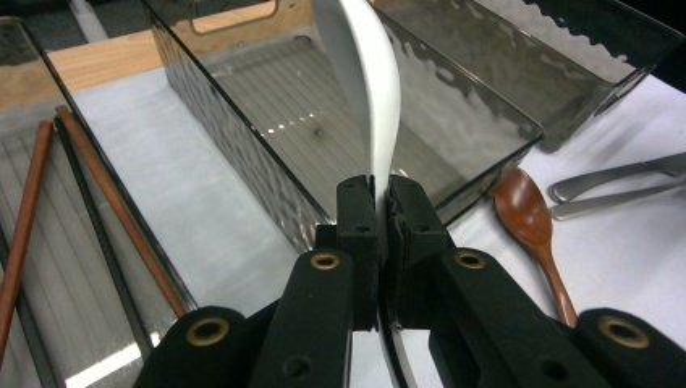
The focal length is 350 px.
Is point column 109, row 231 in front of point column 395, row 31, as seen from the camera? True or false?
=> true
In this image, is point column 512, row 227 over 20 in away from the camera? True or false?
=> false
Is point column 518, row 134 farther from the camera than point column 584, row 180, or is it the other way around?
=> point column 584, row 180
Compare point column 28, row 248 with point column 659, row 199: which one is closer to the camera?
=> point column 28, row 248
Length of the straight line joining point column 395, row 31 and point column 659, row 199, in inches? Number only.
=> 10.6
